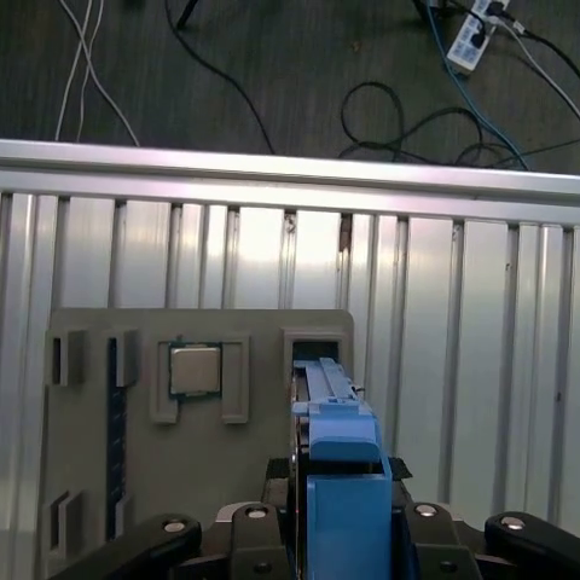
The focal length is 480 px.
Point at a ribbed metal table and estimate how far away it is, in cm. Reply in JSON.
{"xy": [523, 361], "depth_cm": 34.1}
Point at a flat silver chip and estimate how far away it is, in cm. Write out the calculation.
Position in the image: (196, 369)
Edge pixels: (195, 344), (195, 395)
Apparent size = 395 - 344 = 51 px
True size ≈ 3.4 cm
Depth = focal length * true size / apparent size = 480 * 3.4 / 51 = 32.0 cm
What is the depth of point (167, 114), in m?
1.194
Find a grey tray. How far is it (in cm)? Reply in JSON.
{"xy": [158, 326], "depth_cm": 32.5}
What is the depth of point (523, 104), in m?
1.202
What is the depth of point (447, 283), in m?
0.341
